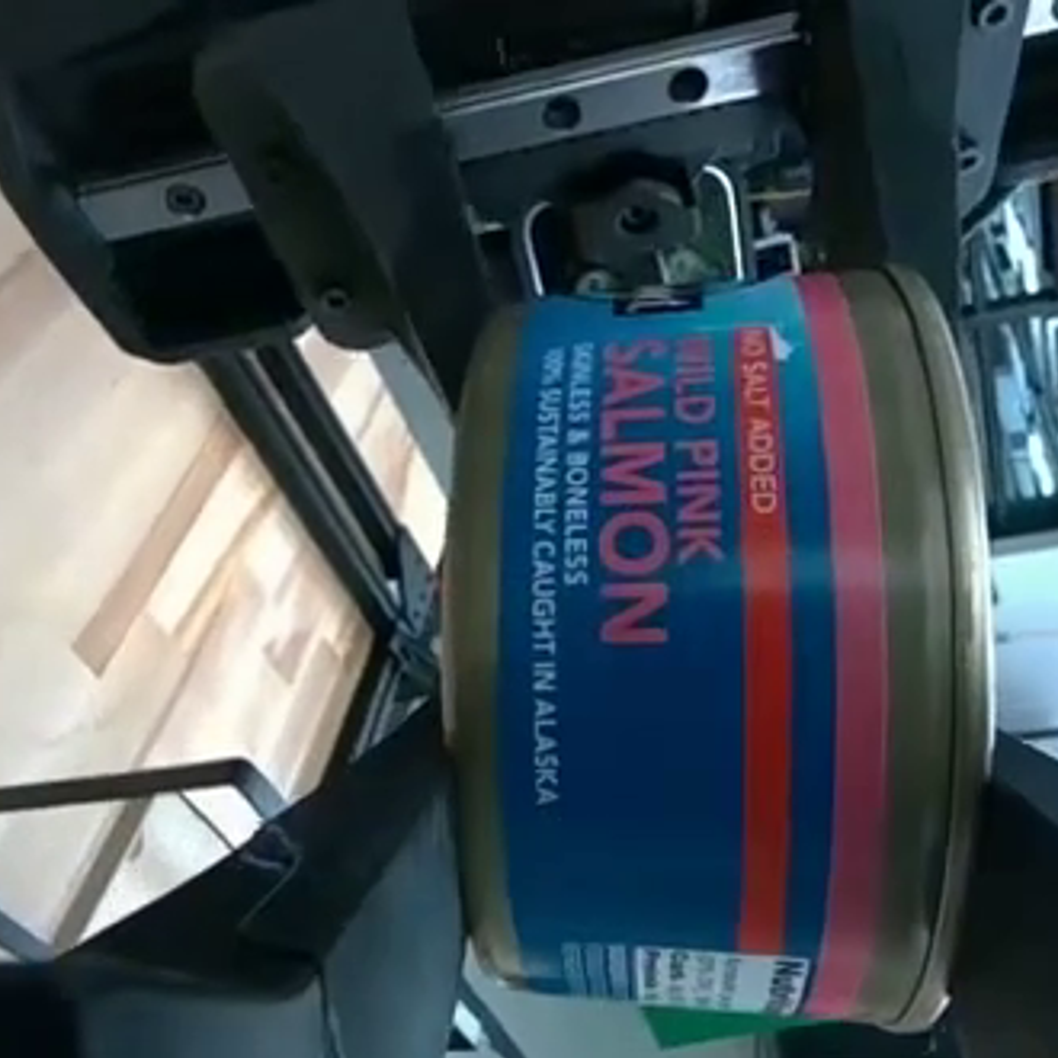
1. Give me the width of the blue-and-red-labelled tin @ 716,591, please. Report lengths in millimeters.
45
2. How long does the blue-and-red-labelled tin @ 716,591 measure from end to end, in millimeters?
67
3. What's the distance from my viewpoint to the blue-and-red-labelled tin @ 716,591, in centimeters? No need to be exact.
9
